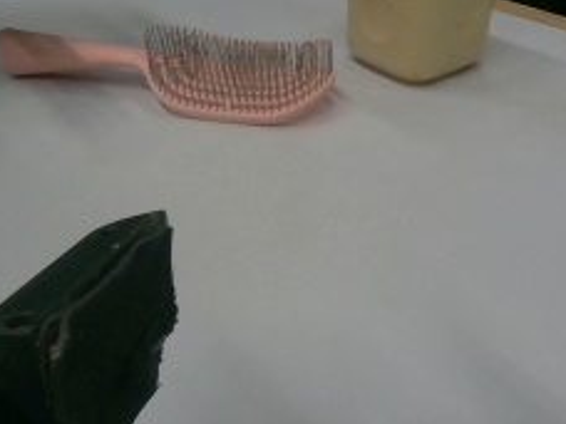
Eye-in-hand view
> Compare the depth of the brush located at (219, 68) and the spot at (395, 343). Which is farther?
The brush located at (219, 68).
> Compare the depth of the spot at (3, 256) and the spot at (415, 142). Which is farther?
The spot at (415, 142).
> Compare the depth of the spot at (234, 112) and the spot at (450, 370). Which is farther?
The spot at (234, 112).
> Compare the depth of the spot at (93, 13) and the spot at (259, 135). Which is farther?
The spot at (93, 13).
